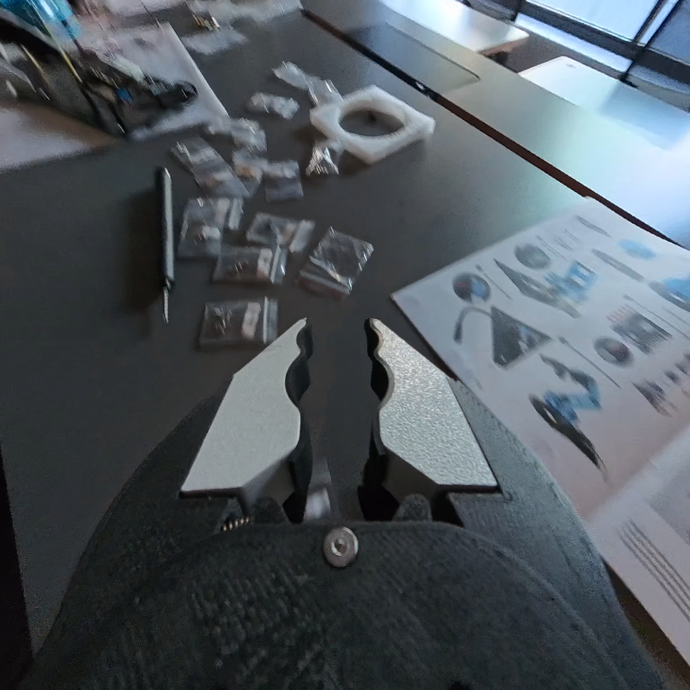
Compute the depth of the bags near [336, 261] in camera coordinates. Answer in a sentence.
The bags near [336, 261] sits 11.0 in from the camera.
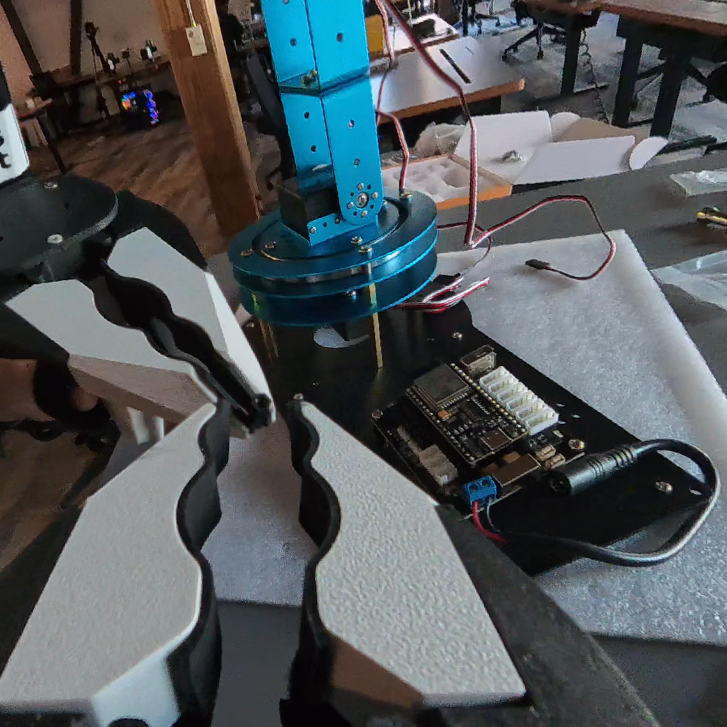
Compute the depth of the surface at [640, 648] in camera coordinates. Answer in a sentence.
The surface at [640, 648] sits 7.1 in from the camera.
